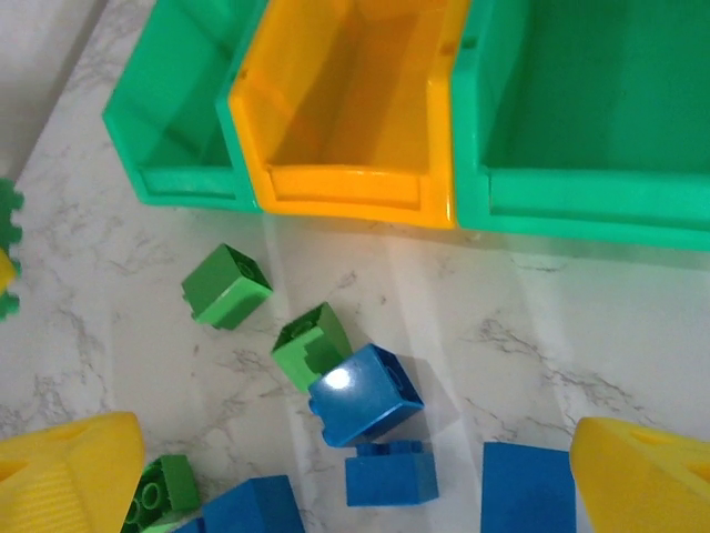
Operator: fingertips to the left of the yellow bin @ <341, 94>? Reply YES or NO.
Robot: NO
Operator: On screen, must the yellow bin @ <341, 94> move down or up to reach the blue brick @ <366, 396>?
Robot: Down
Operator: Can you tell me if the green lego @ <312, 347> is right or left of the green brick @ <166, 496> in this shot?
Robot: Right
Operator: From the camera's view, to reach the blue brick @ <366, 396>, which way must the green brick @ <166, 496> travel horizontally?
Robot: Right
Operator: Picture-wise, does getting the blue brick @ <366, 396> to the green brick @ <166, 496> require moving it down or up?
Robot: Down
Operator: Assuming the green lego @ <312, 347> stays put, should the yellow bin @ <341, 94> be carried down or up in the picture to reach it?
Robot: Down
